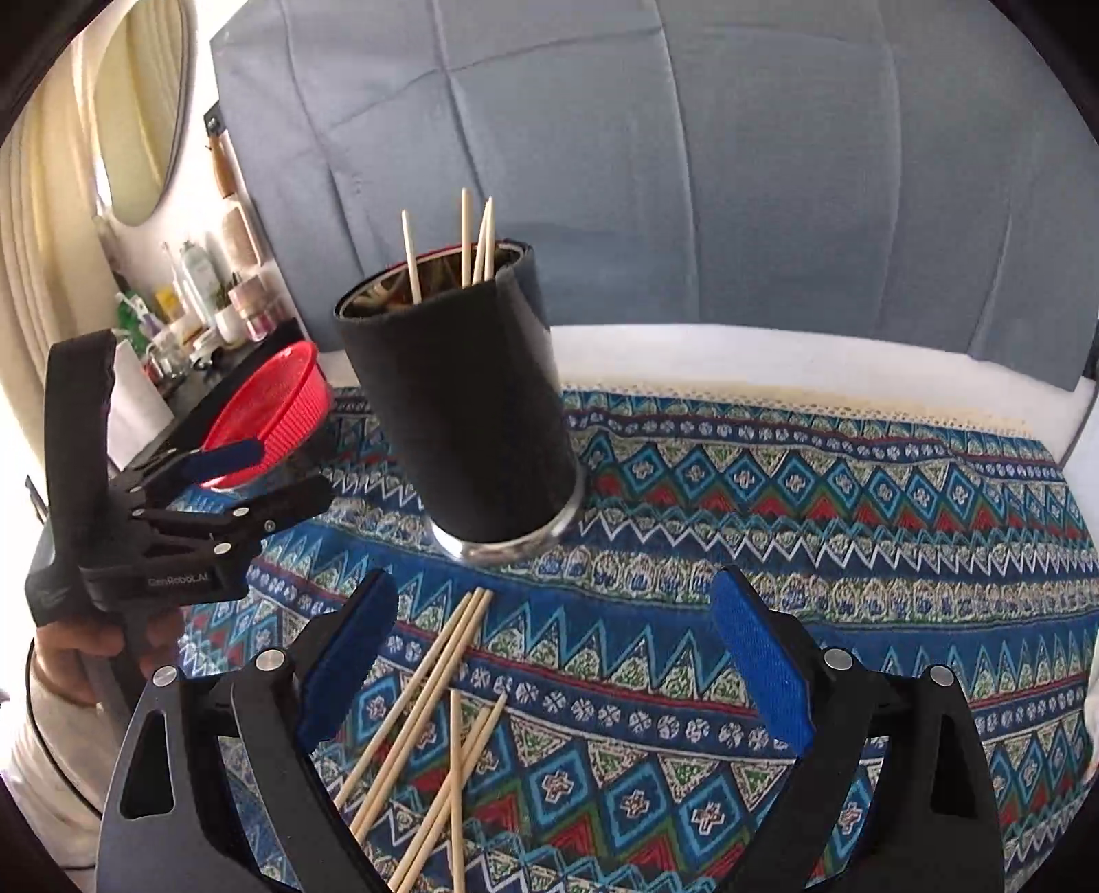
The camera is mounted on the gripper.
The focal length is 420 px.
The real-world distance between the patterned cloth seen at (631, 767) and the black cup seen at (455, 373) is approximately 7.8 in.
